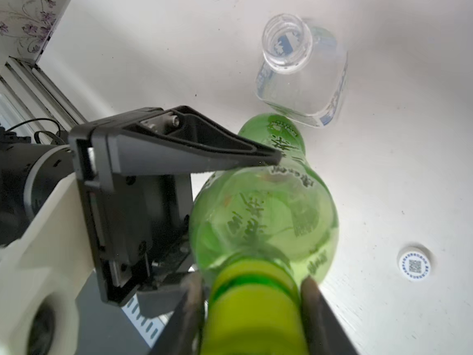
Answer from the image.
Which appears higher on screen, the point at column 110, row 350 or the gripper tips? the gripper tips
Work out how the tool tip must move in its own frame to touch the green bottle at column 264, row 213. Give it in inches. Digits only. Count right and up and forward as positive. (0.2, 0.4, 1.0)
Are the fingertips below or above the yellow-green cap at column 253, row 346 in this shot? above
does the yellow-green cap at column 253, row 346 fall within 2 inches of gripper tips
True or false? true
